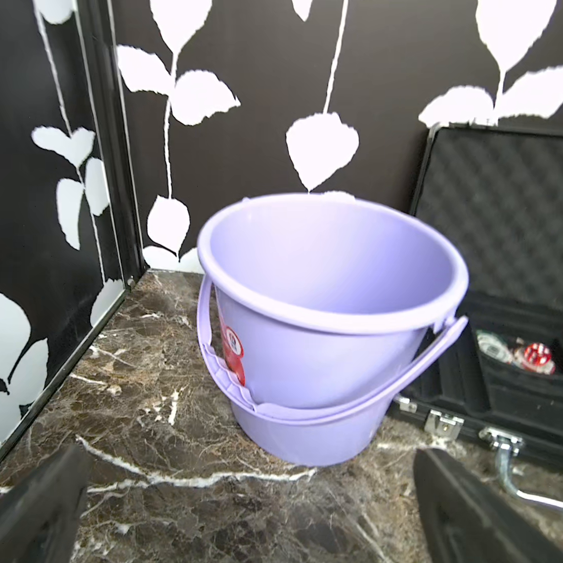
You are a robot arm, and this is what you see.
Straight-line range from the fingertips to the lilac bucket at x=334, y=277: 299 millimetres.
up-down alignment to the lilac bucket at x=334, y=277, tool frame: 88 millimetres down.
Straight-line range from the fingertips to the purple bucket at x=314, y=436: 195 millimetres.
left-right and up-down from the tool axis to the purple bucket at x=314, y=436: 53 millimetres to the right, 143 millimetres down.
